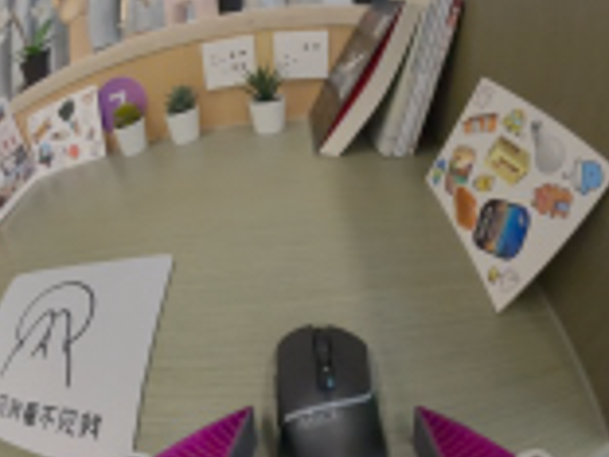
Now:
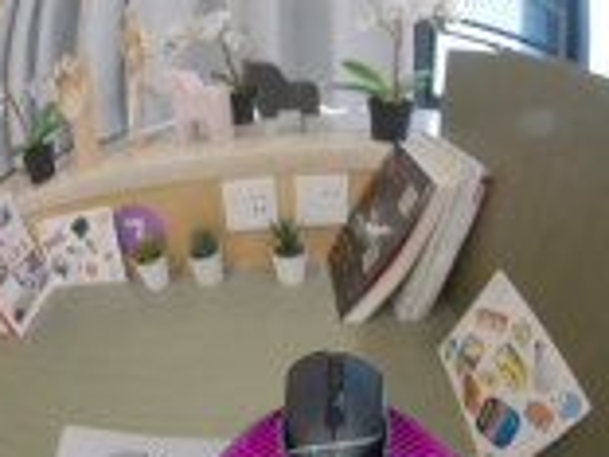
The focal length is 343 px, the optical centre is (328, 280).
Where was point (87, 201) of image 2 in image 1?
[75, 83]
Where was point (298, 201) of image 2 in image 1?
[277, 56]
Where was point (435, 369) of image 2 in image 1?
[423, 197]
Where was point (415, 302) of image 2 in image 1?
[398, 133]
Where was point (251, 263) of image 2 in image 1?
[230, 124]
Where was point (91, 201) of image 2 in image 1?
[79, 82]
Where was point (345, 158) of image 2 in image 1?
[325, 15]
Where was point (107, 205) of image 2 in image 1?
[93, 83]
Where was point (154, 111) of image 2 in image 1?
[146, 19]
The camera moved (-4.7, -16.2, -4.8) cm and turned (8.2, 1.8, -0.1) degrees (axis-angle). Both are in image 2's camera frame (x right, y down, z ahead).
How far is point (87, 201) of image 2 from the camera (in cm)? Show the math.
Match in image 1: (75, 83)
Lens distortion: too large to triangulate
Estimated depth ≈ 49.3 cm
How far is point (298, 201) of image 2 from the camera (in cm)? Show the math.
Match in image 1: (277, 56)
Lens distortion: too large to triangulate
Estimated depth ≈ 55.3 cm
